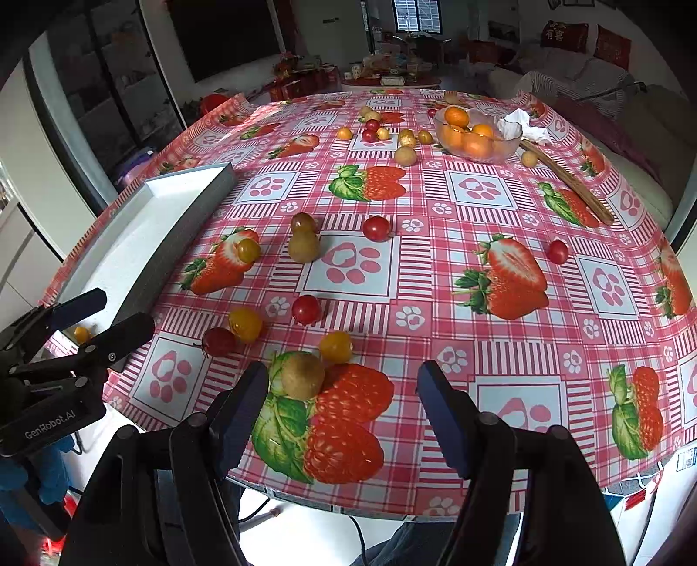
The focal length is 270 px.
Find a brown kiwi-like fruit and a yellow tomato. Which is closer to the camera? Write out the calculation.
Brown kiwi-like fruit: pixel (303, 246), depth ≈ 20.4 cm
Yellow tomato: pixel (335, 346), depth ≈ 15.6 cm
Compare the depths: 15.6 < 20.4
Closer to the camera: yellow tomato
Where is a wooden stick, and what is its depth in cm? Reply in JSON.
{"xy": [526, 144], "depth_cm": 29.9}
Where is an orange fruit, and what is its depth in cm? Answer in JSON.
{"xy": [456, 116], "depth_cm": 28.1}
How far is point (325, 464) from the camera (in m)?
0.128
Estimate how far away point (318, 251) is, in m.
0.211
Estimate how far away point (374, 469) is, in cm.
12.3
